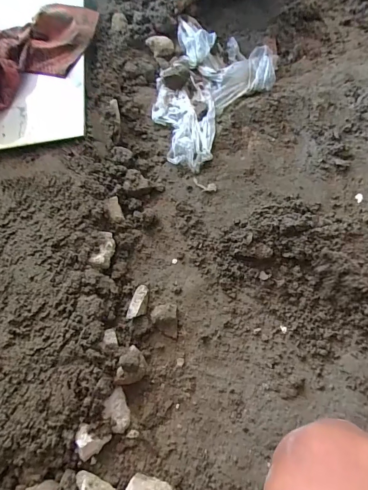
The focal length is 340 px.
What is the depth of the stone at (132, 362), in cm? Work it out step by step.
Edges: (131, 345), (131, 384)
True size ≈ 6.4 cm
Size in pixels = 384 - 345 = 39 px
Depth = focal length · true size / size in pixels = 340 · 6.4 / 39 = 55.8 cm
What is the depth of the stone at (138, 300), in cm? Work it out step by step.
Edges: (142, 284), (133, 319)
True size ≈ 6.4 cm
Size in pixels = √((142 - 133)² + (319 - 284)²) = 36 px
Depth = focal length · true size / size in pixels = 340 · 6.4 / 36 = 60.4 cm
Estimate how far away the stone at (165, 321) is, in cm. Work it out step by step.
Edges: (169, 303), (169, 337)
True size ≈ 6.0 cm
Size in pixels = 337 - 303 = 34 px
Depth = focal length · true size / size in pixels = 340 · 6.0 / 34 = 60.0 cm
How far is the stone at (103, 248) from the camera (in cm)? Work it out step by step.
Edges: (109, 232), (97, 268)
True size ≈ 7.0 cm
Size in pixels = √((109 - 97)² + (268 - 232)²) = 38 px
Depth = focal length · true size / size in pixels = 340 · 7.0 / 38 = 62.6 cm
